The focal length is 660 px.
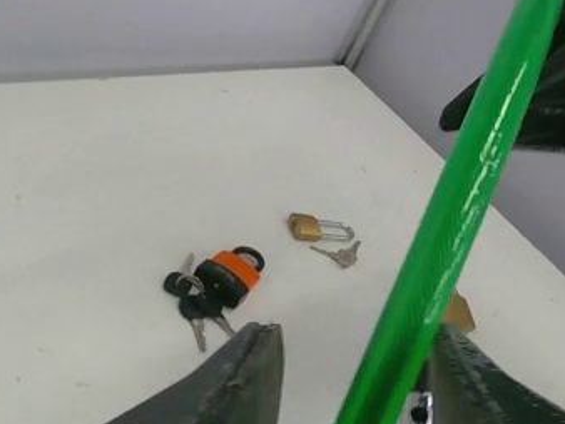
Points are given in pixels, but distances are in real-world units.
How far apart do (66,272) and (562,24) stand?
0.391 m

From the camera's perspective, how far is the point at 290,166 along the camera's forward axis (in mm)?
748

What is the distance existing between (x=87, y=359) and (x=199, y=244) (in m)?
0.161

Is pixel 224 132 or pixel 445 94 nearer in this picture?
pixel 224 132

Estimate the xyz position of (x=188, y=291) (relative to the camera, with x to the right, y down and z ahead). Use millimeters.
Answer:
(-75, 65, 541)

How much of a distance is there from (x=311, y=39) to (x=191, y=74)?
0.782ft

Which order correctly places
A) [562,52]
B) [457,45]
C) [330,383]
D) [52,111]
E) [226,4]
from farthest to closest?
1. [457,45]
2. [226,4]
3. [52,111]
4. [330,383]
5. [562,52]

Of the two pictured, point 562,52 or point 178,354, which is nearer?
point 562,52

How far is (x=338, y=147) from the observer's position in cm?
81.8

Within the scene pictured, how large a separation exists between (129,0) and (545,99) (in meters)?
0.528

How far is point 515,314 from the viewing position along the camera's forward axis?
2.311 feet

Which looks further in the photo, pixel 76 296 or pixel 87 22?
pixel 87 22

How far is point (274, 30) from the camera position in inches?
35.66

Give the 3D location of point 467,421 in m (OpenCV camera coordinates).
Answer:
(0.026, 0.030, 0.089)

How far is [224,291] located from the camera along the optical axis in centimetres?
54.4

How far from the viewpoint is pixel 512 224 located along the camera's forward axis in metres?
0.882

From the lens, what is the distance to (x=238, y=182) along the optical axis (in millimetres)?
687

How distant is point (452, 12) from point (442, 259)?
0.851 m

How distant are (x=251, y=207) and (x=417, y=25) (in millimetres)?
449

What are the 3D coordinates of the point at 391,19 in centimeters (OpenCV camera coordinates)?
(16.3, -28.4, 97.6)

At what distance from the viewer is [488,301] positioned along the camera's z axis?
0.704 metres

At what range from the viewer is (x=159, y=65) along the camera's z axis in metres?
0.817

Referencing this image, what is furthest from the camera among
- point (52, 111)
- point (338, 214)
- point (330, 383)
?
point (338, 214)
